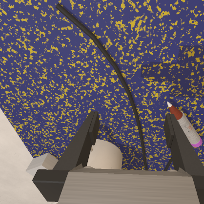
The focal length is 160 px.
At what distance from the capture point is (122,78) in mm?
184

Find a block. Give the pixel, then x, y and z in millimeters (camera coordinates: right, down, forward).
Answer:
(41,163), at (-97, 103, 290)

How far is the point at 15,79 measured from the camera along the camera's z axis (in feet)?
0.722

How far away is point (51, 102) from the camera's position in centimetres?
23.3

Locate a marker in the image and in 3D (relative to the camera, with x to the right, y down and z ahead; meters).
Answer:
(186, 126), at (0.112, 0.033, 0.193)

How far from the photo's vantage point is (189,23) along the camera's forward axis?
138 millimetres

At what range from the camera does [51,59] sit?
0.633 ft

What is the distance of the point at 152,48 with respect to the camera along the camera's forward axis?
160 mm

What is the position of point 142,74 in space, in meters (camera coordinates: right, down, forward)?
(0.048, -0.033, 0.180)

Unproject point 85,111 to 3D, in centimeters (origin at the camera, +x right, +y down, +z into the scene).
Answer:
(-2.1, 1.2, 23.1)

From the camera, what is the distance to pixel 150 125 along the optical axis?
225 millimetres

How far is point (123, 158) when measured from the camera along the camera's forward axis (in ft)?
0.929
